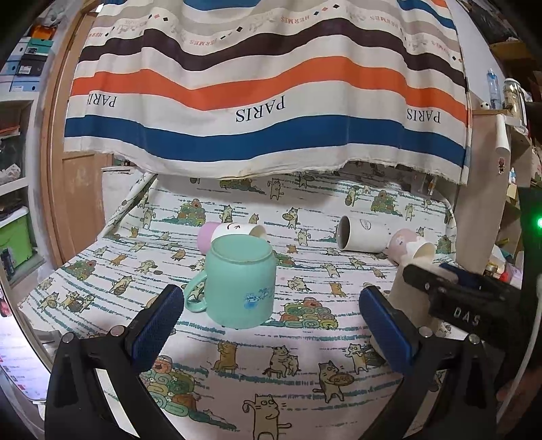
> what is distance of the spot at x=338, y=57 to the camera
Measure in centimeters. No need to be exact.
31cm
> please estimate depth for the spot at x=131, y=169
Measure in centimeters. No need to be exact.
48cm
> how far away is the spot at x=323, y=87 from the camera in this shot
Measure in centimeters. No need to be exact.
34cm
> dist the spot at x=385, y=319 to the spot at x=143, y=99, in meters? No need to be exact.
0.54m
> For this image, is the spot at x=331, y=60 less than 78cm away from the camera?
Yes
